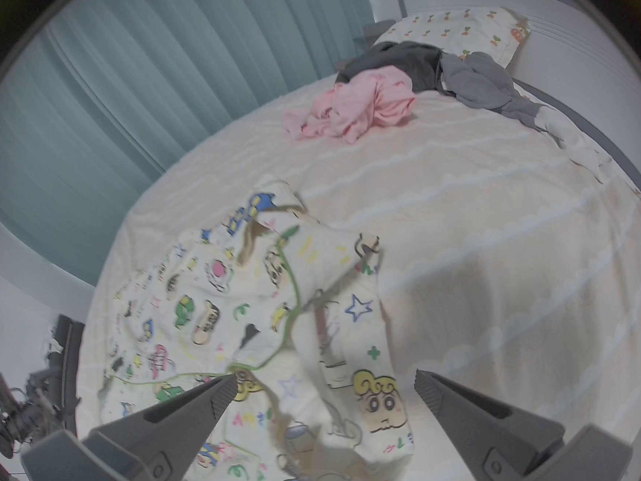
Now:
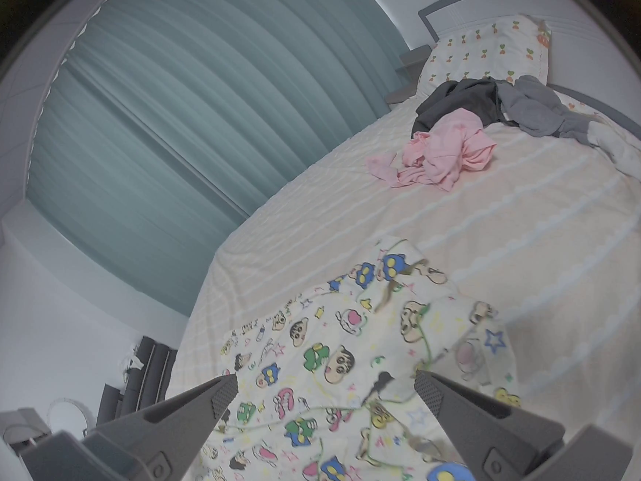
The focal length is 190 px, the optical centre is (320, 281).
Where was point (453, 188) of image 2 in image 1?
[357, 141]
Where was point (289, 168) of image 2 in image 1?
[216, 124]
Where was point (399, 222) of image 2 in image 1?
[288, 172]
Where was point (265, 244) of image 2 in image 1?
[167, 201]
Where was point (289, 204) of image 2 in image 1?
[200, 158]
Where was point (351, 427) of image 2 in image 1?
hidden
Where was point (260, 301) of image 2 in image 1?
[146, 263]
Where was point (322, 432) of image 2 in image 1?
hidden
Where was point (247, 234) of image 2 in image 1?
[156, 192]
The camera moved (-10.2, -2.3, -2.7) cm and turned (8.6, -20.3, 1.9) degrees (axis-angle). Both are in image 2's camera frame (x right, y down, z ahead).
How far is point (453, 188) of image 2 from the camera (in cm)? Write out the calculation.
In image 1: (357, 141)
Lens distortion: too large to triangulate
Depth by eye ~ 29.4 cm
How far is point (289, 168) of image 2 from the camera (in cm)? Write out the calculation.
In image 1: (216, 124)
Lens distortion: too large to triangulate
Depth by eye ~ 120.4 cm
